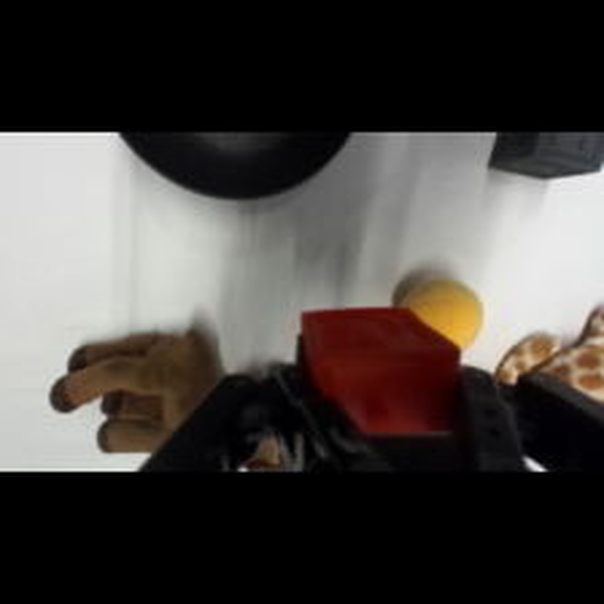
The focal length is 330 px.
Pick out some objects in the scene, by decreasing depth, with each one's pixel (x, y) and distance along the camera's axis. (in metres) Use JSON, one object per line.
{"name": "brown plush toy", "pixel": [581, 365], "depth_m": 0.299}
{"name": "brown plush toy", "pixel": [146, 386], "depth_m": 0.269}
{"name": "black bowl", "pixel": [227, 165], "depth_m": 0.264}
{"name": "yellow ball", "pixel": [451, 308], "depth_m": 0.261}
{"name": "black block", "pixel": [537, 155], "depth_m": 0.240}

